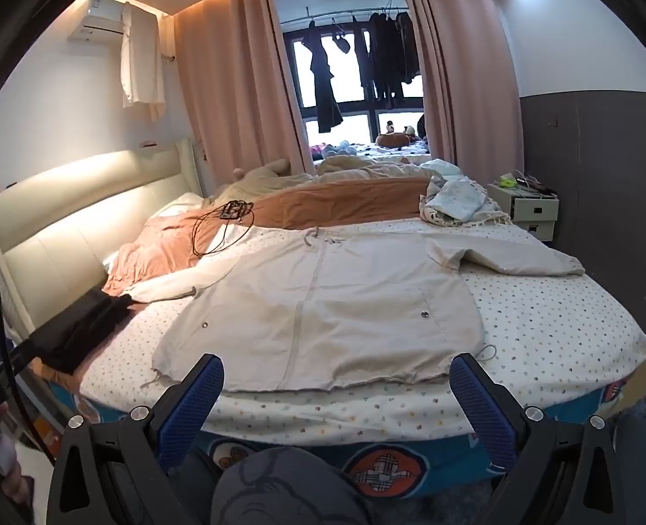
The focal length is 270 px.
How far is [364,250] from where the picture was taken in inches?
32.32

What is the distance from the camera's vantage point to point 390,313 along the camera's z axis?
0.485 metres

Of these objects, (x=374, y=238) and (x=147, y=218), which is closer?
(x=374, y=238)

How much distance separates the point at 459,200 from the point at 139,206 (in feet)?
5.546

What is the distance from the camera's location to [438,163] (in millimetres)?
1377

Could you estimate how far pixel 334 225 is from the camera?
3.669 ft

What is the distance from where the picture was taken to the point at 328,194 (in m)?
1.167

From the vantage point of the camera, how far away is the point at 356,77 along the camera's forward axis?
7.461 feet

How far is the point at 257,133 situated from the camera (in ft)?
5.982

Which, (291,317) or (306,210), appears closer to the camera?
(291,317)

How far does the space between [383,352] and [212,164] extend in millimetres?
2033

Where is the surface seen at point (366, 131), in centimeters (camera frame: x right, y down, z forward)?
(43.8, -139.2, 256.3)

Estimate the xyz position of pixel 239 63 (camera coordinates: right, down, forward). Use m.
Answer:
(-0.626, -1.476, 1.505)

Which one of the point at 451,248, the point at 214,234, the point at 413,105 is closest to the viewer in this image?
the point at 451,248

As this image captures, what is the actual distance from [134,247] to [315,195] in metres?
0.935

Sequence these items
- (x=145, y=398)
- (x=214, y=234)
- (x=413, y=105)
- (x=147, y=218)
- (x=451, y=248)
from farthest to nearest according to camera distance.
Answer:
(x=413, y=105), (x=147, y=218), (x=214, y=234), (x=451, y=248), (x=145, y=398)

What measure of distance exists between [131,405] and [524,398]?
2.225 ft

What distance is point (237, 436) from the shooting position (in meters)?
0.341

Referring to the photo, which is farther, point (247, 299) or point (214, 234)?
point (214, 234)

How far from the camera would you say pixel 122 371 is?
427mm

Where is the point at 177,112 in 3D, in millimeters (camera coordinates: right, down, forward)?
(-1211, -1261, 1732)

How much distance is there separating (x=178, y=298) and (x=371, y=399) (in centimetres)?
64.6

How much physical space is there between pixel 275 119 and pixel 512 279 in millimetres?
1814
